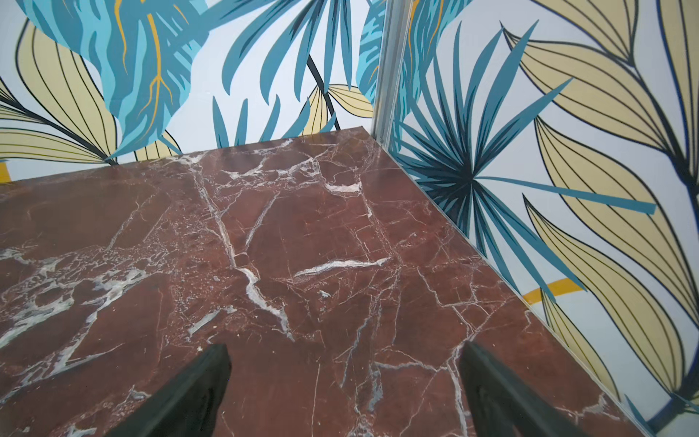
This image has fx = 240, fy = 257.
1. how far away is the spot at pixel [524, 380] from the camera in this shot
I'd estimate 0.246 m.
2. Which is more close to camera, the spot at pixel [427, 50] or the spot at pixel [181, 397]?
Looks like the spot at pixel [181, 397].
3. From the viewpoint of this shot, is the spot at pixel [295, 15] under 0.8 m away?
yes
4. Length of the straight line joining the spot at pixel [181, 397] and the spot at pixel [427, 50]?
I'd say 0.519 m.
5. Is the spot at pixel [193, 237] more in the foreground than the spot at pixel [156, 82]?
yes
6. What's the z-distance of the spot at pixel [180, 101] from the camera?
I'd say 0.430 m.
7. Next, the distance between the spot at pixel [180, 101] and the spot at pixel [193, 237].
Around 0.243 m.
